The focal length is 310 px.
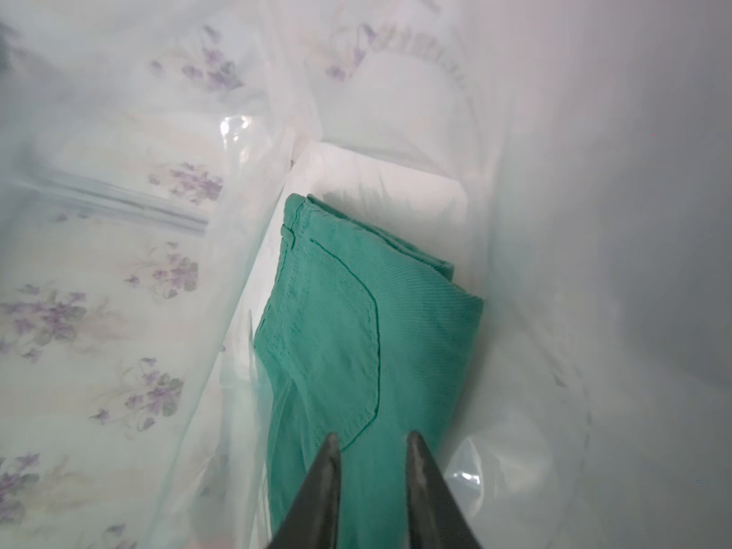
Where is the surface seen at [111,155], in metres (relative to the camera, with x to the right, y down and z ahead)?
(-0.421, -0.183, 0.508)

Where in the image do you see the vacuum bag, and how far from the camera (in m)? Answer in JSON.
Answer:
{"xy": [519, 404], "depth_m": 0.137}

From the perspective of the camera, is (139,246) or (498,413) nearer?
(498,413)

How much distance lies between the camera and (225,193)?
0.600m

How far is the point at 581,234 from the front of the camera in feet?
0.422

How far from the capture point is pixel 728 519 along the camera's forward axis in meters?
0.086

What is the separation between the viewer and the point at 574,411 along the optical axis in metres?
0.120

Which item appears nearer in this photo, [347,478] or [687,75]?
[687,75]

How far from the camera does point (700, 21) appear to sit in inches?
4.29

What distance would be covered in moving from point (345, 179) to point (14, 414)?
571 mm

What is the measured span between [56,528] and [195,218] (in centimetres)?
49.5

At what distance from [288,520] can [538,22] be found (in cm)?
22.8

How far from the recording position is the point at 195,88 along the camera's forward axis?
1.369 ft

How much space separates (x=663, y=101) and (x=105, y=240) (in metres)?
0.741

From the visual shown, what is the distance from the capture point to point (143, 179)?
1.829 ft

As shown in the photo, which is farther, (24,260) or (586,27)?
(24,260)

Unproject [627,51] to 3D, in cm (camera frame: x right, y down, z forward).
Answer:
(10.7, -8.6, 12.6)

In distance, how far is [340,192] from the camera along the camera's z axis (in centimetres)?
32.2
